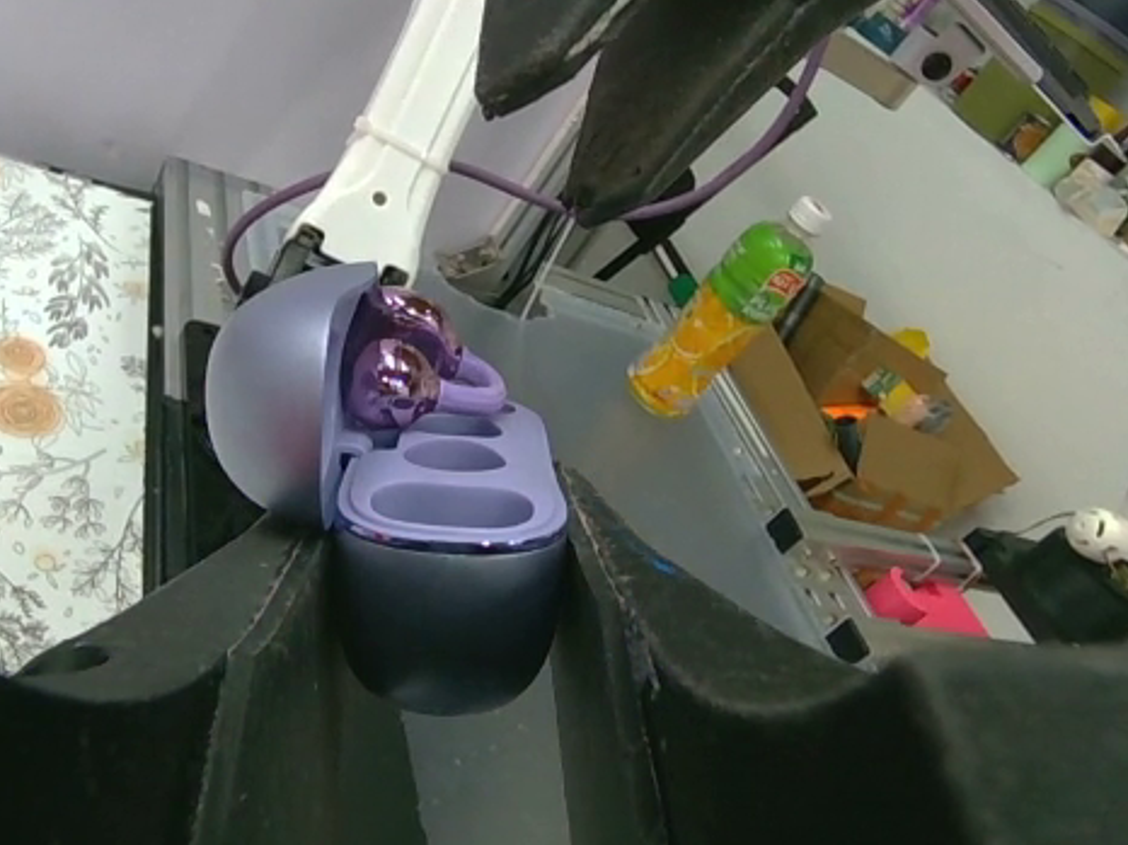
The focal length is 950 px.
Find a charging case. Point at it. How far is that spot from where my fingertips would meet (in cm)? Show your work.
Where the fingertips would meet: pixel (451, 479), depth ≈ 14.9 cm
Charging case: pixel (444, 507), depth ≈ 10.9 cm
Ahead = object depth - fingertip depth = 10.9 - 14.9 = -4.0 cm
Right of the fingertips ≈ 0.0 cm
Down from the fingertips ≈ -0.2 cm
Total distance = √(ahead² + right² + down²) = √((-4.0)² + 0.0² + (-0.2)²) = 4.0 cm
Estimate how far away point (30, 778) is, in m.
0.04
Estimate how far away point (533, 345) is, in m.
0.82
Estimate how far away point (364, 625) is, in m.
0.10
